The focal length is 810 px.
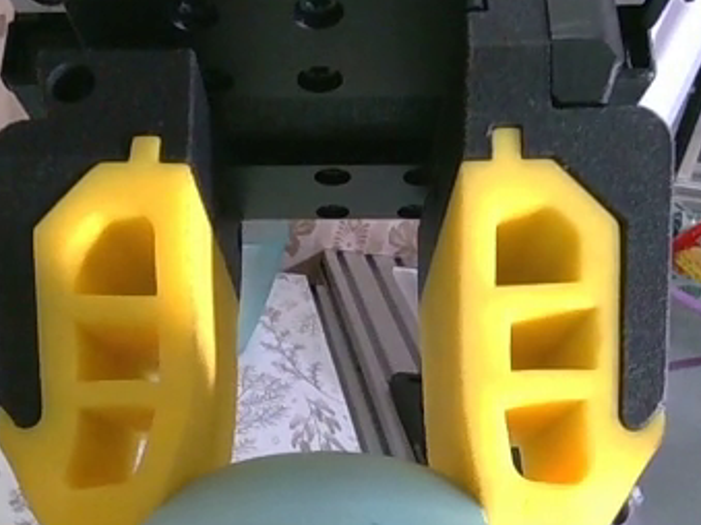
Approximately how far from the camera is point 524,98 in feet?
0.326

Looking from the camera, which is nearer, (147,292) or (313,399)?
(147,292)

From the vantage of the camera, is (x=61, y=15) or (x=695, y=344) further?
(x=695, y=344)

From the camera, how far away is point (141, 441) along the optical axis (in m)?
0.105

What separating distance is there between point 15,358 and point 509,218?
63mm

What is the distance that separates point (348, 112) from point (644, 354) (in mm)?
58

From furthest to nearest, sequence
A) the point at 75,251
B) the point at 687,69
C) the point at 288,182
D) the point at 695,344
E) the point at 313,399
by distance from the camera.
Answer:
the point at 695,344
the point at 313,399
the point at 687,69
the point at 288,182
the point at 75,251

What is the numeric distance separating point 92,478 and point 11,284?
0.026 meters

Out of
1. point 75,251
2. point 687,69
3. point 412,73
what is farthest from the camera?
point 687,69

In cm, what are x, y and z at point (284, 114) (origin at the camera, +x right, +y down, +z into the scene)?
(-1.1, -2.3, 12.8)

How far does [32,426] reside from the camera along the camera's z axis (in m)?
0.097

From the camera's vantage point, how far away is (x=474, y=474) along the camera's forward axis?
0.322 ft

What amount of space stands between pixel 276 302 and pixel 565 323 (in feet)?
1.839

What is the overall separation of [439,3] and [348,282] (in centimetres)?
61.5

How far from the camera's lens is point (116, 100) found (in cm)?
9.9

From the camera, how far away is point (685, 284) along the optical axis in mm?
869

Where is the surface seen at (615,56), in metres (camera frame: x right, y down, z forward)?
(0.032, -0.025, 0.100)

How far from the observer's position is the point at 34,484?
0.317 feet

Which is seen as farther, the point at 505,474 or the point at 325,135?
the point at 325,135

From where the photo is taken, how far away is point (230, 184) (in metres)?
0.144

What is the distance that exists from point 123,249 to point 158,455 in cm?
2.6

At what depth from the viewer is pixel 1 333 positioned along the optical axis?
9.6 cm

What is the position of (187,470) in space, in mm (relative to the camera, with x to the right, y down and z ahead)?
(-21, 26, 100)
